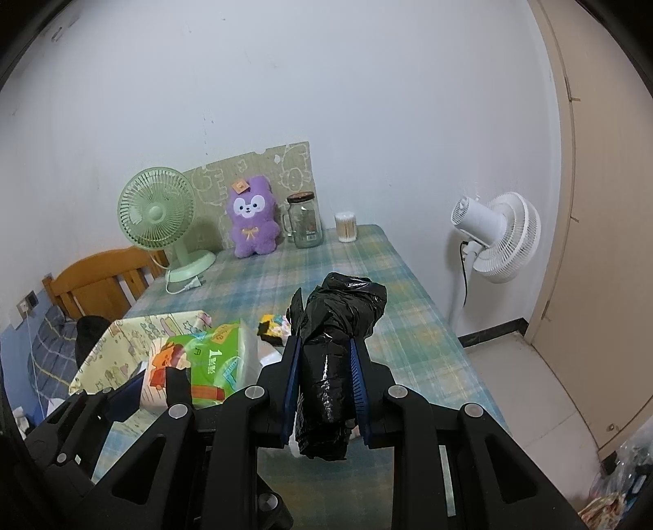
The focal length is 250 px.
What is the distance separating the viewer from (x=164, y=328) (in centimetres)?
31.3

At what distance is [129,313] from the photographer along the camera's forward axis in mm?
528

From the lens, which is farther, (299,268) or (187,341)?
(299,268)

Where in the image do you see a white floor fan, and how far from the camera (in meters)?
(498, 241), 0.604 meters

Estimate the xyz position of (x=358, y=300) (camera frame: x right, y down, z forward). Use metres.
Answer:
(0.020, 0.011, 0.145)

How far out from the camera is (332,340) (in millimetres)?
115

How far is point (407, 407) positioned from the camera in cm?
6.9

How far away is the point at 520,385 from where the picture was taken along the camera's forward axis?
868mm

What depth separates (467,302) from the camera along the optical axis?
1008 mm

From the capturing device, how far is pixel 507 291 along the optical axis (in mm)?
998

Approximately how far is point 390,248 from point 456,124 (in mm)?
509

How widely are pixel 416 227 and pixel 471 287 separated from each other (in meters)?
0.419

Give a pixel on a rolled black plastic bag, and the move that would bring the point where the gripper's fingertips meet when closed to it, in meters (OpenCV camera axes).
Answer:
[339,338], offset (0.006, -0.009, -0.012)

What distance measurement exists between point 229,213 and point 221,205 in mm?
71

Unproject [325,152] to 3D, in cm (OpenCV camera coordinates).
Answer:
(0.2, -37.8, 67.0)

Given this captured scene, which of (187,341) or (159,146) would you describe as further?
(159,146)

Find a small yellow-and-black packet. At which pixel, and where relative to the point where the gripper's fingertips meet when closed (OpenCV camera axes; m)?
(274, 326), offset (-0.078, 0.034, 0.250)

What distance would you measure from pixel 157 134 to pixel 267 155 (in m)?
0.393

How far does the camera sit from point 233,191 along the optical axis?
0.672 m

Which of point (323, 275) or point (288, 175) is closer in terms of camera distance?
point (323, 275)
